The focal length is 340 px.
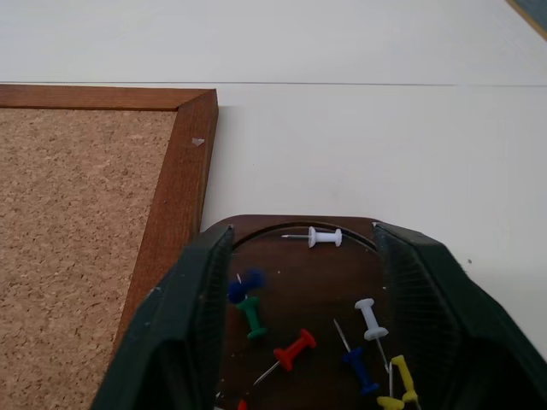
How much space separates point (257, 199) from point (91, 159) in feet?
0.28

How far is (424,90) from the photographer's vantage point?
0.777 ft

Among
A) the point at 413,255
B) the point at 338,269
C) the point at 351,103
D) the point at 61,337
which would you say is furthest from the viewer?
the point at 351,103

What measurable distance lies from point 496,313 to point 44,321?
5.36 inches

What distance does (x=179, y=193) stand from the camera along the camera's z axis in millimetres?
153

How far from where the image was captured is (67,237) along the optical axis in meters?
0.14

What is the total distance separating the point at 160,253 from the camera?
13.5cm

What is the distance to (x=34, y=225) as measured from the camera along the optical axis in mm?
141

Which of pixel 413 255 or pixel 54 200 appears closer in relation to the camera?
pixel 413 255

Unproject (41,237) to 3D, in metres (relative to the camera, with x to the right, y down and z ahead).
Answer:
(-0.095, 0.013, 0.138)

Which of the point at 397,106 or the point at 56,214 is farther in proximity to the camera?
the point at 397,106

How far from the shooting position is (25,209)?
14.6 cm

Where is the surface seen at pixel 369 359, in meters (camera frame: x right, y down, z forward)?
(0.036, 0.055, 0.120)

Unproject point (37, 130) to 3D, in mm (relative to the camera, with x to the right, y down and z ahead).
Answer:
(-123, -40, 175)

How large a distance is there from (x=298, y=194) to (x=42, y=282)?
0.386ft

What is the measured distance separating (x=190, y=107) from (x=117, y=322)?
12.0cm

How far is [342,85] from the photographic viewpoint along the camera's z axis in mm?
235

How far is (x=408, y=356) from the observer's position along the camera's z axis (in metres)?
0.08

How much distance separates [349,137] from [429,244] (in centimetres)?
13.7

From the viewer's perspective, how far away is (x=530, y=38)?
29.0 cm

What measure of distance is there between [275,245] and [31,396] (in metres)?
0.10

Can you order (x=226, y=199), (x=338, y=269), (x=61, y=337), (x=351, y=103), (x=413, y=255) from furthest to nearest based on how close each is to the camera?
(x=351, y=103)
(x=226, y=199)
(x=338, y=269)
(x=61, y=337)
(x=413, y=255)

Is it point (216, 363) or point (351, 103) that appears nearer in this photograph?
point (216, 363)
